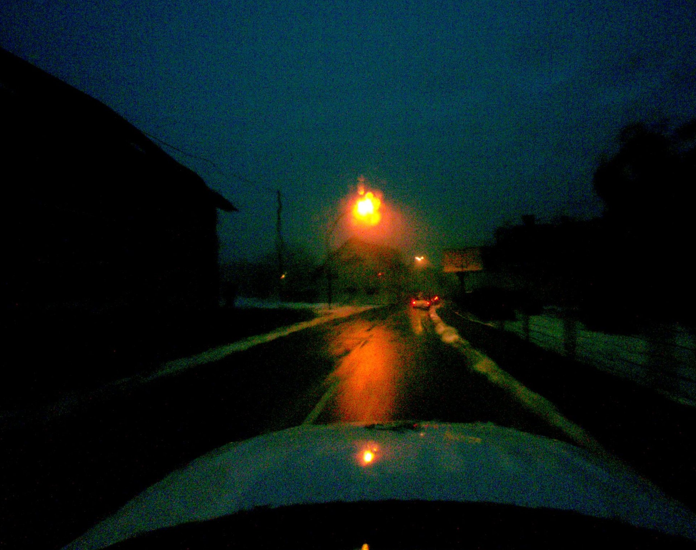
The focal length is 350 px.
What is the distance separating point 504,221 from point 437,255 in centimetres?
513

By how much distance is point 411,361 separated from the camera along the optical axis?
7351 millimetres

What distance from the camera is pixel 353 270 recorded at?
52.3m

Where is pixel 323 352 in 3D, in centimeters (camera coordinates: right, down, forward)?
(-62, 196, 896)

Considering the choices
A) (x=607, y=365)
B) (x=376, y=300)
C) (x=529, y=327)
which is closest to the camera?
(x=607, y=365)

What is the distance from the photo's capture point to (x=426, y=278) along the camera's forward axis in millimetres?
25048

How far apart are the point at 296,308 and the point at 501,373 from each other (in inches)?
850

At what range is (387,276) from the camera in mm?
50719

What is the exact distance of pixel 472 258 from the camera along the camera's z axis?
24037mm

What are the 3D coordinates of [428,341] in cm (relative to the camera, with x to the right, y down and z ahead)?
(253, 205, 1073)

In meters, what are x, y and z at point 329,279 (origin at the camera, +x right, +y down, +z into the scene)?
(-2.82, 0.72, 53.73)

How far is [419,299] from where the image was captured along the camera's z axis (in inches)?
1403

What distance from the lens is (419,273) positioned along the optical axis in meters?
25.2

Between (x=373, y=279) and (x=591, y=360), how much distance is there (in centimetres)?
4512

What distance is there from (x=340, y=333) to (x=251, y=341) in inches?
131

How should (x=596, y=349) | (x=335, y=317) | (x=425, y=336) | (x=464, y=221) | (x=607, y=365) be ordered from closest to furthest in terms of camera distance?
1. (x=607, y=365)
2. (x=596, y=349)
3. (x=425, y=336)
4. (x=335, y=317)
5. (x=464, y=221)

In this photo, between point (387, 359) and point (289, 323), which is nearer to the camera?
point (387, 359)

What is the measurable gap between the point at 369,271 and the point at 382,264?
7.44 feet

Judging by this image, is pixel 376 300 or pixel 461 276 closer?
pixel 461 276

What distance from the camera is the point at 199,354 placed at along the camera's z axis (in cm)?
846

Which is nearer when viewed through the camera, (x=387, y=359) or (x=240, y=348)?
(x=387, y=359)

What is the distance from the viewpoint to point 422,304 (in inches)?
1397

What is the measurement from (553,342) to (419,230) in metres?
17.9
